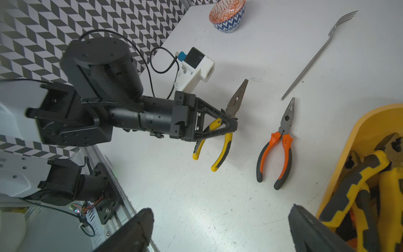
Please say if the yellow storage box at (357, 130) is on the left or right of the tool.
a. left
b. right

b

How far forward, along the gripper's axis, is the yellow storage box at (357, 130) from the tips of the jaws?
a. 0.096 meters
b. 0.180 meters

a

